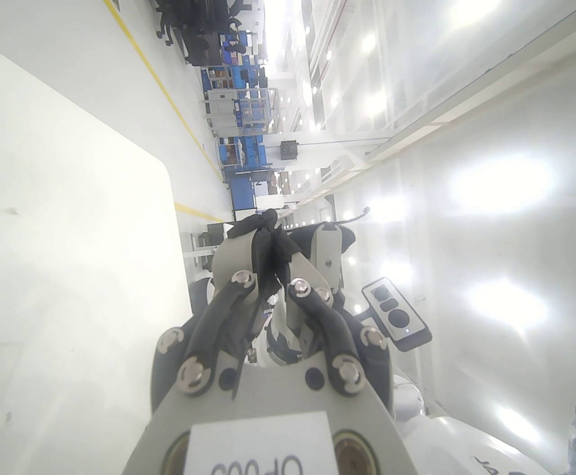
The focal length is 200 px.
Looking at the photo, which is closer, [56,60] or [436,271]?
[56,60]

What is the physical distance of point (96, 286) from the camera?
32.5cm

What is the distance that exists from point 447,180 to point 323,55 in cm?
656.0

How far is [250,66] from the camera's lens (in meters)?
6.265

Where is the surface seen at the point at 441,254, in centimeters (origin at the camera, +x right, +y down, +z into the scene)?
(516.7, 57.6, 629.5)

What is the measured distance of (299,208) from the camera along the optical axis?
404.95 inches

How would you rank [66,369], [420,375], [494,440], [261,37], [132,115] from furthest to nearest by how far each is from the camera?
1. [420,375]
2. [261,37]
3. [132,115]
4. [494,440]
5. [66,369]

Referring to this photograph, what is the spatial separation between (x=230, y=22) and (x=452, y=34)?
534.8 cm

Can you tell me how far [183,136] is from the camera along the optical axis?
10.214 feet

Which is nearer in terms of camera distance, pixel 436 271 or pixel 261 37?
pixel 261 37

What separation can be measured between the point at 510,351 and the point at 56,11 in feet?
29.276

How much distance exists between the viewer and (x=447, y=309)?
6.355 m

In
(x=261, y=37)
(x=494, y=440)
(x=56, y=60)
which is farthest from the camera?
(x=261, y=37)

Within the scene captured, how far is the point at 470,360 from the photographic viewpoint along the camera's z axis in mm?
5891

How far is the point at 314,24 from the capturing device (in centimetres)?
742.3

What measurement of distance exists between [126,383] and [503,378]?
8504 mm

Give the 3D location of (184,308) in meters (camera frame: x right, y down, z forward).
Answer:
(-0.306, 0.240, 0.661)

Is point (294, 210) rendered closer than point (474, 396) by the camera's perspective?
No

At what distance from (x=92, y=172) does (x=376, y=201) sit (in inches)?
352.27

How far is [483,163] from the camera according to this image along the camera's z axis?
489.3 centimetres

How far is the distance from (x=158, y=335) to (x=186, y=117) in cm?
384.3

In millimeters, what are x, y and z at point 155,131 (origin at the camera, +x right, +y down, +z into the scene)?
(-1309, -1121, 2152)

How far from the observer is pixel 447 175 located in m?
5.763
